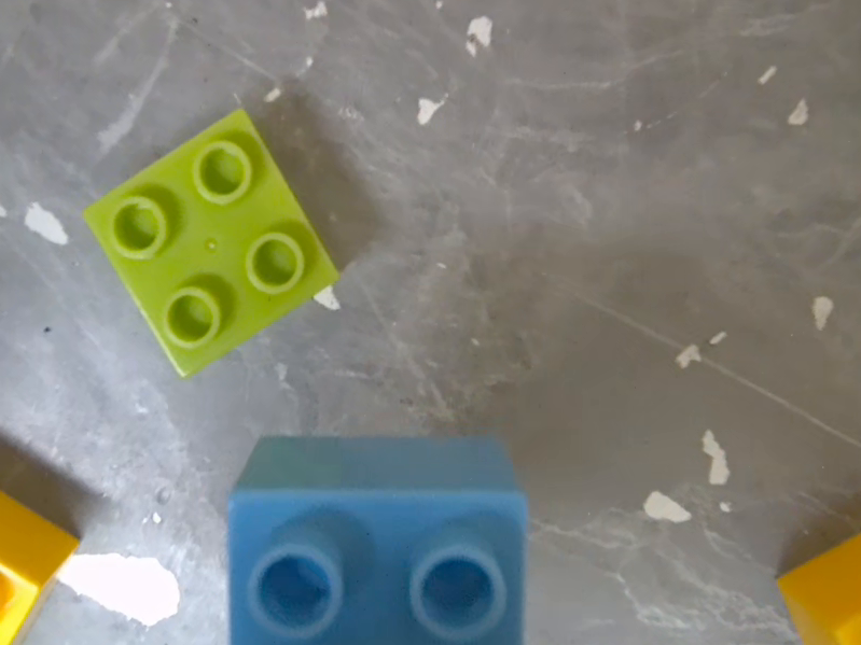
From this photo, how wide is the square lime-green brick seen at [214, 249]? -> 3.2 cm
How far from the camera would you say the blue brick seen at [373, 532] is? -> 7.8 cm
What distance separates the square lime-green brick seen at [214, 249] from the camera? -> 12.2 cm
